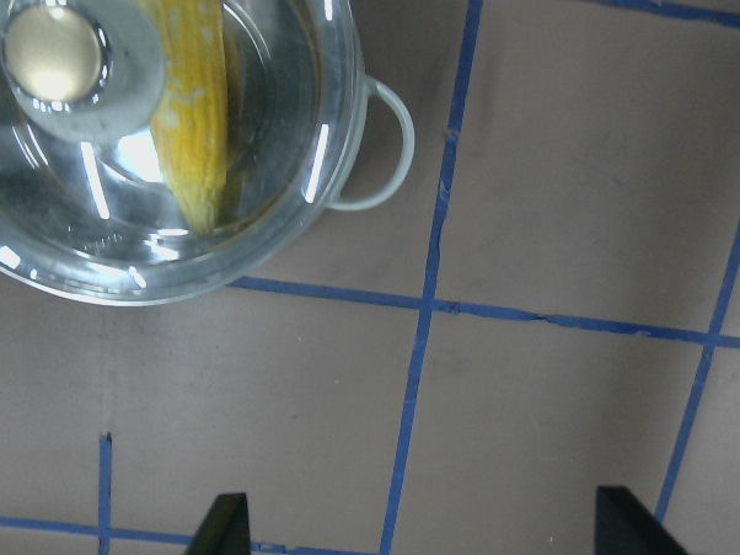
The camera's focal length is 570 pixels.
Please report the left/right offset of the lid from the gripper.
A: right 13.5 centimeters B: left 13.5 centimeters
B
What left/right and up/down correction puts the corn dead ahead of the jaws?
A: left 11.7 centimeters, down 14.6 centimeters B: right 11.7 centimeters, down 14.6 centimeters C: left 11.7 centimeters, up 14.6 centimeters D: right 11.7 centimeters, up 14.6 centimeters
C
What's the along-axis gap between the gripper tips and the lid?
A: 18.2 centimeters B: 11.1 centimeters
A
